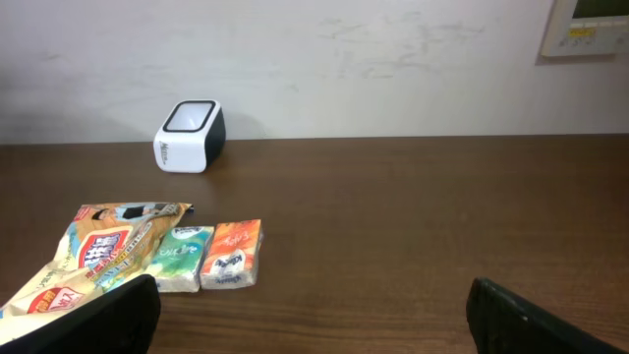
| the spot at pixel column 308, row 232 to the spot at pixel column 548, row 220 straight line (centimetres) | 28.9 |
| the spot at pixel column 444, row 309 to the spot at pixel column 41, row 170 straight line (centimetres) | 67.7 |
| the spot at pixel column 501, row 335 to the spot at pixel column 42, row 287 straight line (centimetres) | 36.0 |
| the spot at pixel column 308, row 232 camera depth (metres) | 0.381 |
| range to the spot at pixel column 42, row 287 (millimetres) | 284 |
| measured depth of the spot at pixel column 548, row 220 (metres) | 0.378 |
